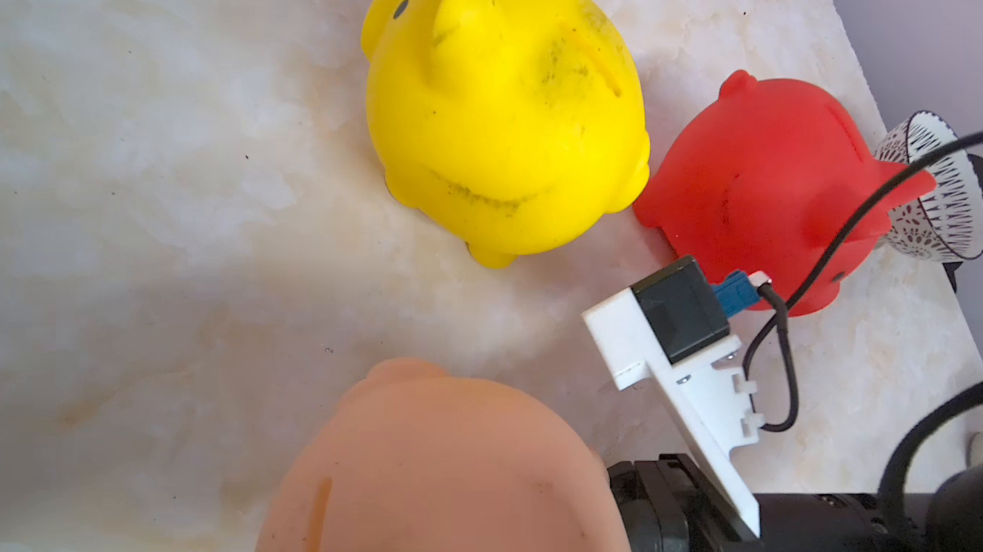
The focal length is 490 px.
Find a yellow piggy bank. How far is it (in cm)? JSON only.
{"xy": [505, 98], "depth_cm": 16.0}
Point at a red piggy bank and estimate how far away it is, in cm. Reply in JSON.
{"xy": [767, 173], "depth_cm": 23.2}
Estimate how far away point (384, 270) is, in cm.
22.6
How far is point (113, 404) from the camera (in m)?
0.172
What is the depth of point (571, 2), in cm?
17.0
